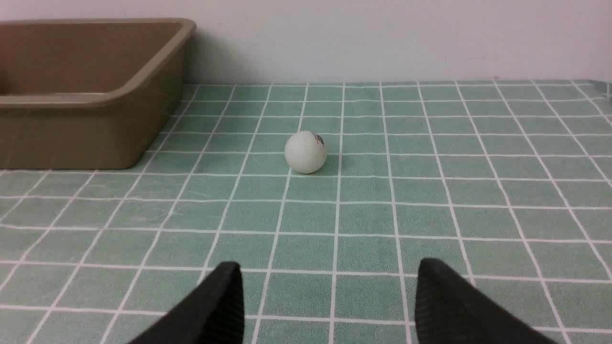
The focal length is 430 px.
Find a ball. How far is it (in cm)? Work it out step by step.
Location: (306, 152)
Edges: (297, 131), (313, 172)
Size in the image = √((313 − 297)² + (172 − 131)²) = 44 px
True size ≈ 4.2 cm
Distance = focal length × true size ÷ size in the image = 430 × 4.2 ÷ 44 = 41.0 cm
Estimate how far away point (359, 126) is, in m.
0.49
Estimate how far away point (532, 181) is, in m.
0.40
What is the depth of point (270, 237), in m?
0.35
